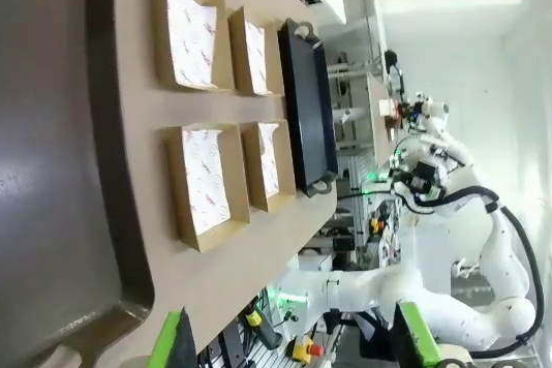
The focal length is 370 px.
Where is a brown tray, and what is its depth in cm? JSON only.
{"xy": [60, 276], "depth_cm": 25.7}
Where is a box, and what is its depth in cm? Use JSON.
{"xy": [231, 226], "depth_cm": 50.8}
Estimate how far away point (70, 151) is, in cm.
27.5
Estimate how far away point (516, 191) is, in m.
3.96
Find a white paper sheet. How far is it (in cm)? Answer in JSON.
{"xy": [191, 22], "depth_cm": 45.0}
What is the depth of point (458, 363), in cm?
9.5
